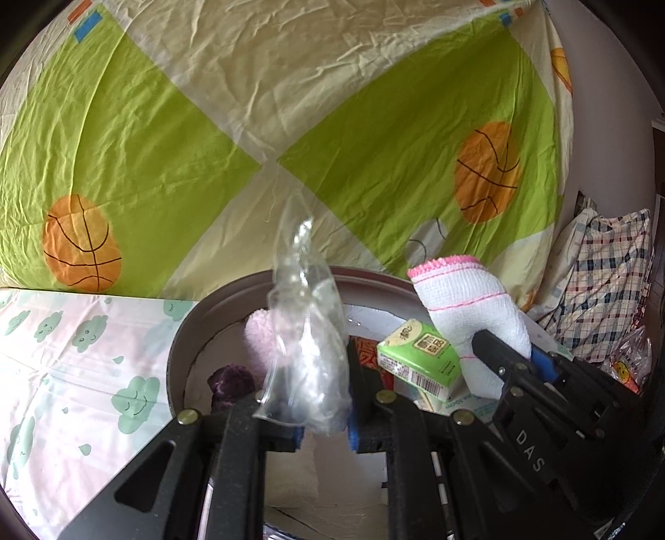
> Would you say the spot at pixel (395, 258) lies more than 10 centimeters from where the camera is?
Yes.
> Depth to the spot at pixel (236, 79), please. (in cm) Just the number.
16.5
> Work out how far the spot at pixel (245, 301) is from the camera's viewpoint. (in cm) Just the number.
24.4
